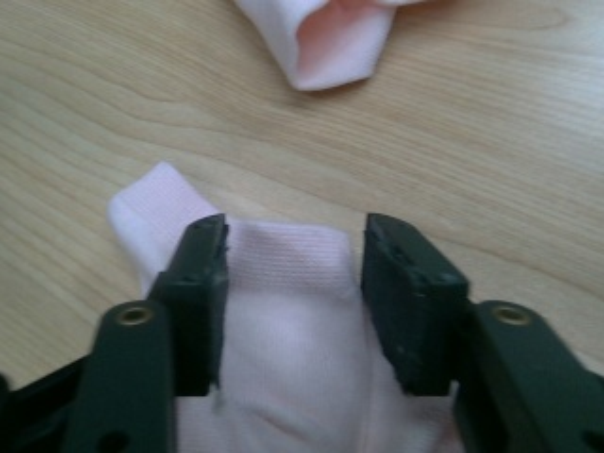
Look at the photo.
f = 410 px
Prompt: How far off is the spot at (323, 293) from the flat sock seen at (287, 331), in inches? Number only.
Response: 0.5

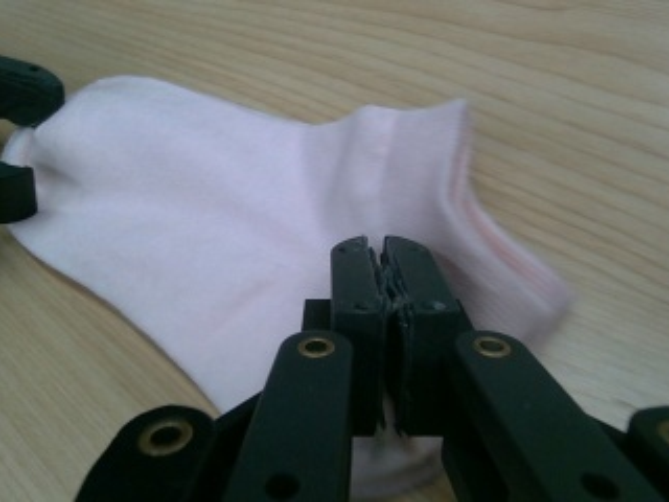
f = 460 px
Prompt: How far off is the sock seen at (191, 229) from the spot at (613, 312), in inches? Number only.
Response: 4.2

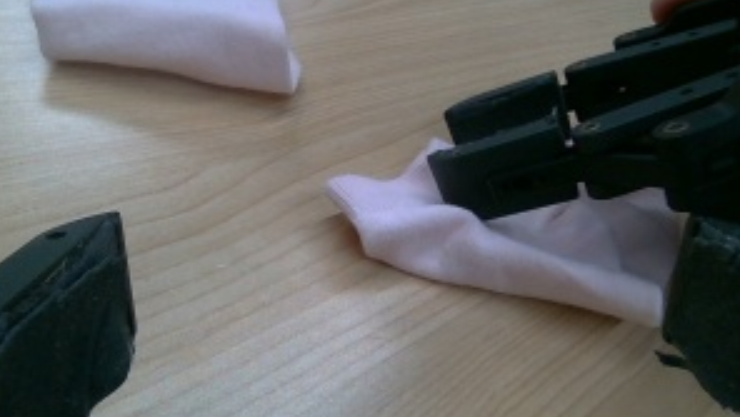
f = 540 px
Prompt: How far off is the flat pink sock seen at (513, 245) from the spot at (456, 198), in inches? Number only.
Response: 0.9

